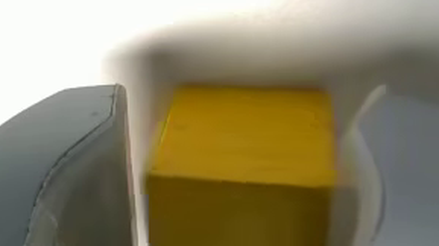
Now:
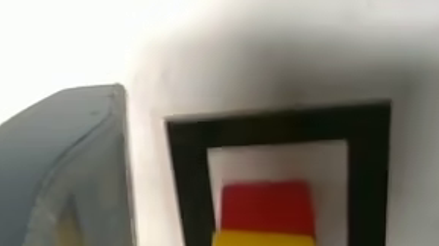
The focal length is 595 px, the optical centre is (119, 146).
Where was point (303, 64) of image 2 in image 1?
hidden
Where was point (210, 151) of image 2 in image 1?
out of view
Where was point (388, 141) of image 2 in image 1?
out of view
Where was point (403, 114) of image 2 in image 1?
out of view
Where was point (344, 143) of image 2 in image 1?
out of view
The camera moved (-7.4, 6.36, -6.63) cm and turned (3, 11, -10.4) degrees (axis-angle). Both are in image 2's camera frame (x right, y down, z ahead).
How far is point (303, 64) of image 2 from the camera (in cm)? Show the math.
In image 1: hidden, so can't triangulate
Estimated depth ≈ 24.8 cm
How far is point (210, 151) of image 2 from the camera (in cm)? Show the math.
In image 1: out of view, so can't triangulate
Estimated depth ≈ 27.6 cm
